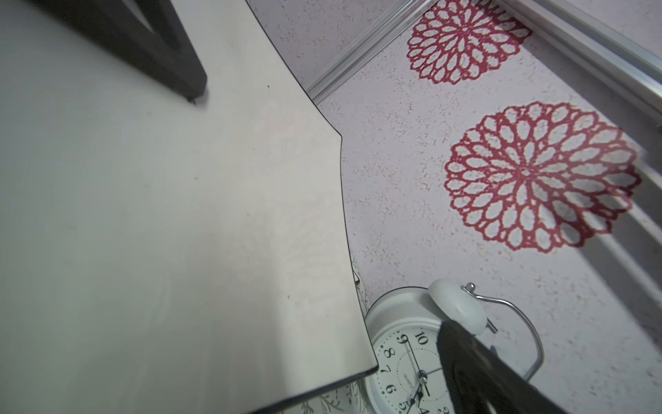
Sideways adjustment for the white alarm clock located at (x=408, y=388)? Answer: I'd say 7.0 cm to the right.
Does the TCP fall short of the white alarm clock located at (x=408, y=388) after 3 cm along its heading? Answer: Yes.
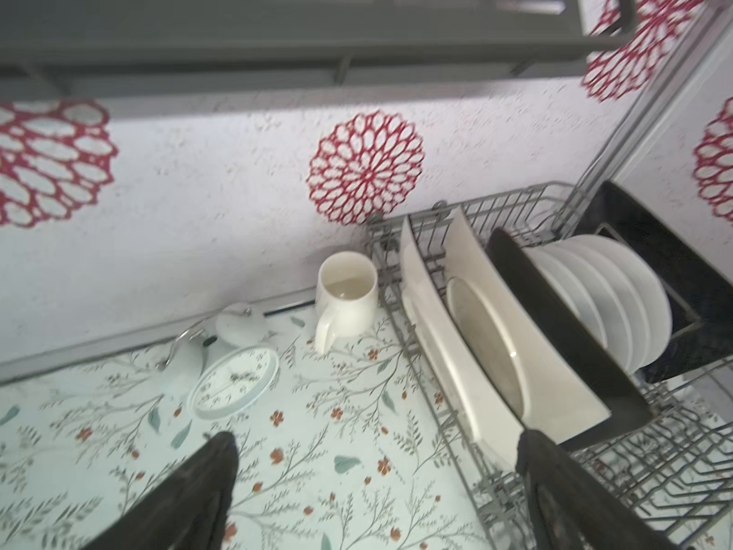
Sideways adjustment for the alarm clock located at (x=217, y=369)? Answer: I'd say 16.4 cm to the left.
Does the TCP fall short of the round white plate located at (x=644, y=279) after 54 cm along its heading? Answer: No.
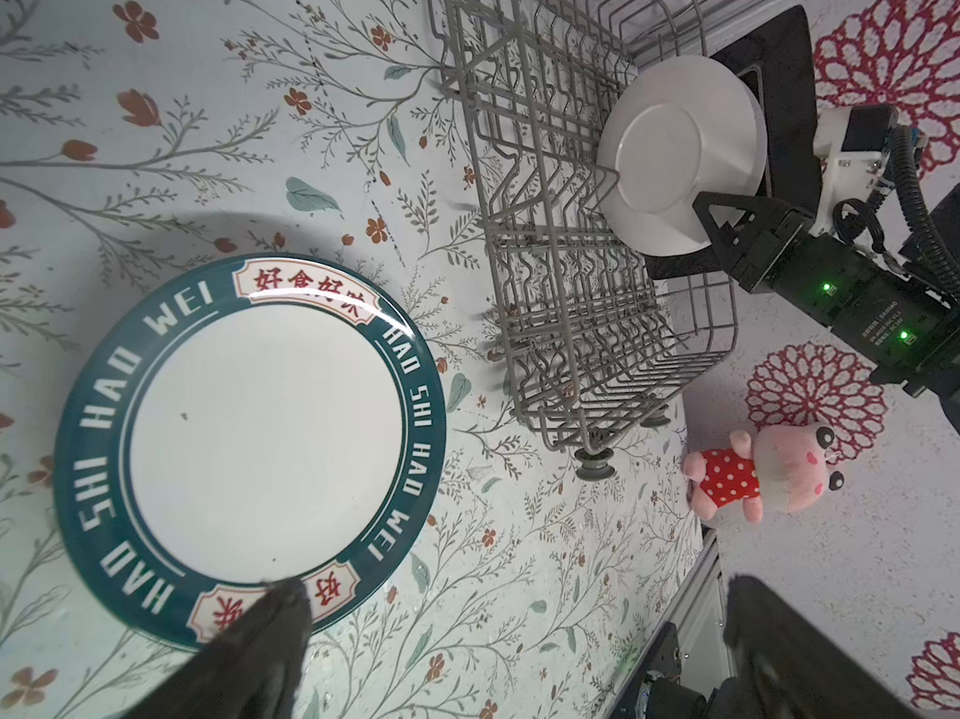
Sideways adjustment for the plate located at (x=249, y=439)? Answer: I'd say 14.1 cm to the left.
Does the TCP fall short of the plate located at (x=249, y=439) after 20 cm along its heading? Answer: No.
